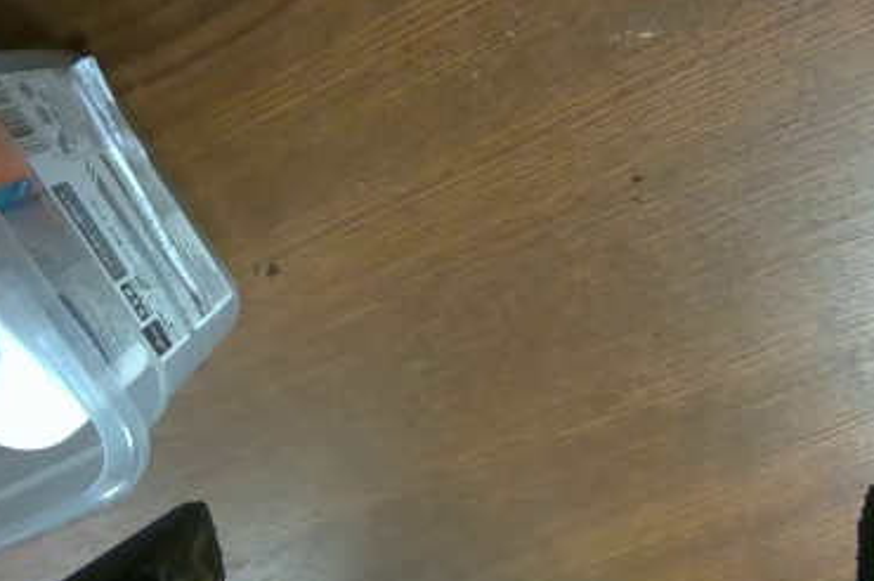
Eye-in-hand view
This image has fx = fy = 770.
Say whether the arm needs to shift left or right to align with the container at <86, 277>. -> With respect to the fingers, the container at <86, 277> is located on the left.
Distance from the jaw tips to the container at <86, 277> along the approach axis? Answer in metres. Round it. -> Ignoring sideways offset, the container at <86, 277> is ahead of the fingertips along the tool axis by 0.11 m.
